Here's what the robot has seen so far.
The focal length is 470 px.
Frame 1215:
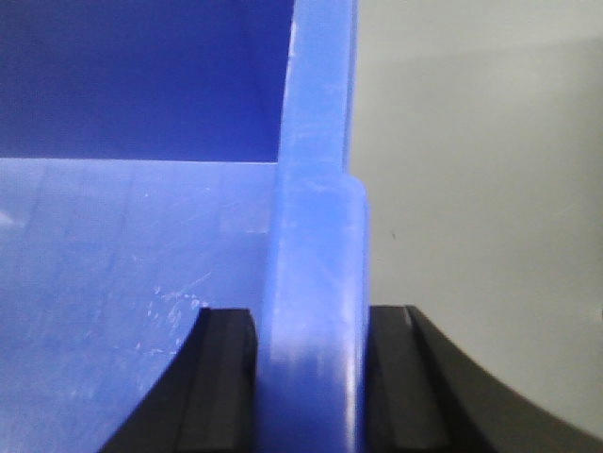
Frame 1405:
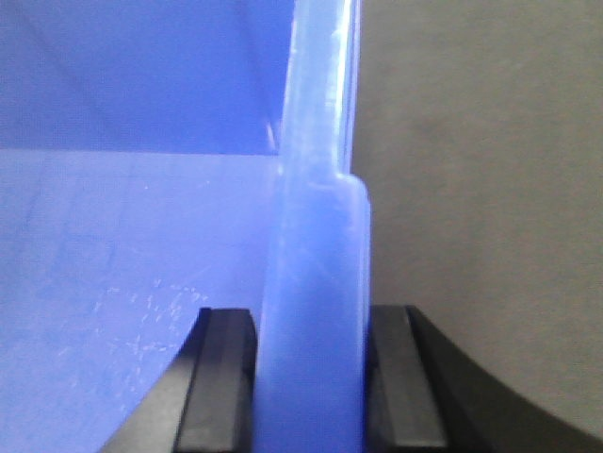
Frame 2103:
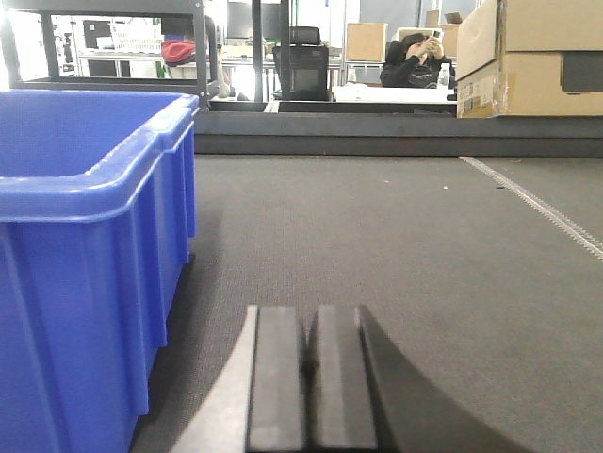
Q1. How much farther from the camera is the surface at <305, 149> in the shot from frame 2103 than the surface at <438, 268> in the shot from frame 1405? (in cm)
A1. 46.9 centimeters

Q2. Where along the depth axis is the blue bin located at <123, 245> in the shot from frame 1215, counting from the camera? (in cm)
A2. 27.8 centimeters

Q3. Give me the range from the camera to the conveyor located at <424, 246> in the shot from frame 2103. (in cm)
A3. 55.5 centimeters

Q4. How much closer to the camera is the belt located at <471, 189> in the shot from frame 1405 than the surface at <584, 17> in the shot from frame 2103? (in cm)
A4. 39.1 centimeters

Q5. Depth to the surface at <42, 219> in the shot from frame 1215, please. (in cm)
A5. 29.3 centimeters

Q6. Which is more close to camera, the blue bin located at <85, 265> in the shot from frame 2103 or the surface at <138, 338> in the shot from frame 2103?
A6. The blue bin located at <85, 265> in the shot from frame 2103

